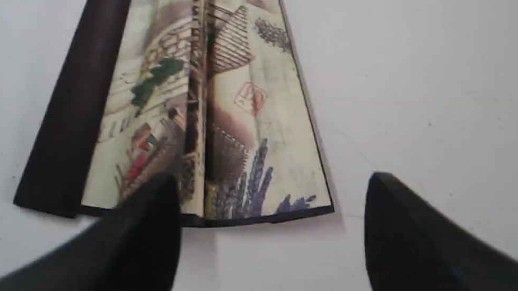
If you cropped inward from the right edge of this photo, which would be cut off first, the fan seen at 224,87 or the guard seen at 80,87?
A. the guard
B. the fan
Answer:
B
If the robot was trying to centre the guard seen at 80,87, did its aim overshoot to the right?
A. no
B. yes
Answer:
B
